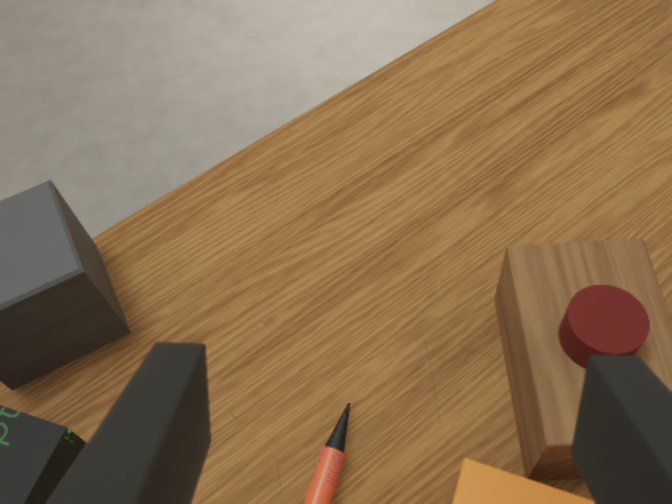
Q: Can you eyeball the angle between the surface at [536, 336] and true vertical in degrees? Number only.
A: 90
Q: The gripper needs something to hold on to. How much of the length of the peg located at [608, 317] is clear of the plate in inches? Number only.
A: 0.6
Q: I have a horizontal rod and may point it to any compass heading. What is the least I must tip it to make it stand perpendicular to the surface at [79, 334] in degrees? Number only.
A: 0
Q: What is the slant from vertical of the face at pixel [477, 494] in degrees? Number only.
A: 90
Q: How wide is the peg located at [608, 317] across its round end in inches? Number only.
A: 1.0
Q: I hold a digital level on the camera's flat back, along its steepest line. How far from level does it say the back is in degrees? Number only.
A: 34
